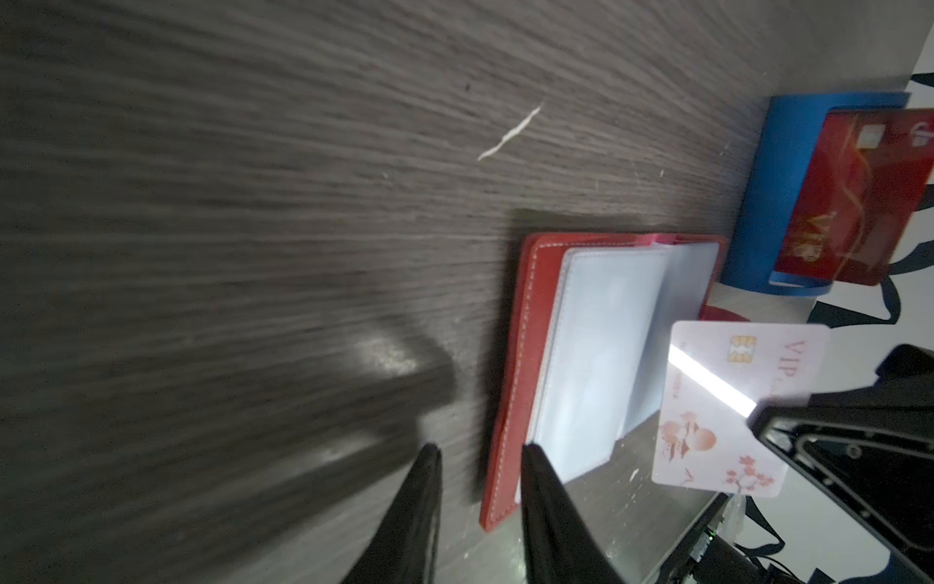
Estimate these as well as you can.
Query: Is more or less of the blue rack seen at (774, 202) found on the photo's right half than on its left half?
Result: more
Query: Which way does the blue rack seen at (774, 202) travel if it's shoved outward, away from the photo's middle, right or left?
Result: right
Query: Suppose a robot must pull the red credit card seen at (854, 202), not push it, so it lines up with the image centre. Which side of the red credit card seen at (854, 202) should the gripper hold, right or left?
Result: left
